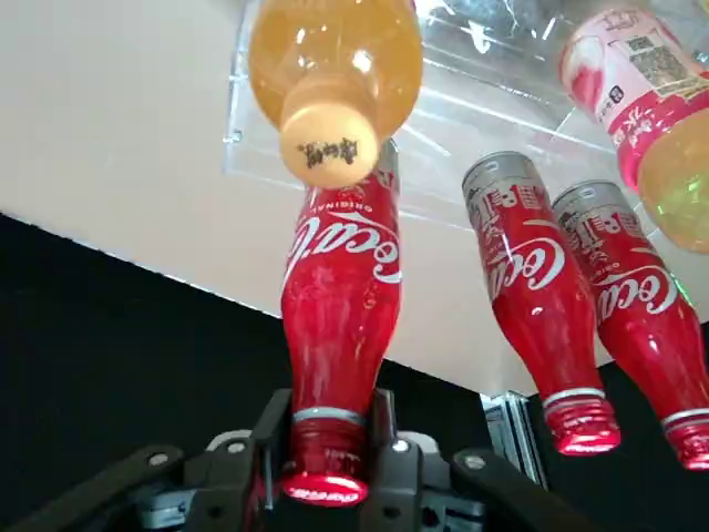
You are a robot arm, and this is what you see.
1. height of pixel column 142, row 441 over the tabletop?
22.0 cm
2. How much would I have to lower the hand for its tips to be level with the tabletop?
34.0 cm
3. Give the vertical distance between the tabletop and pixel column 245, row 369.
9.8 cm
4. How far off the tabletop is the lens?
40.4 cm
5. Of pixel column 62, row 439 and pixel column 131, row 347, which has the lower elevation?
pixel column 131, row 347
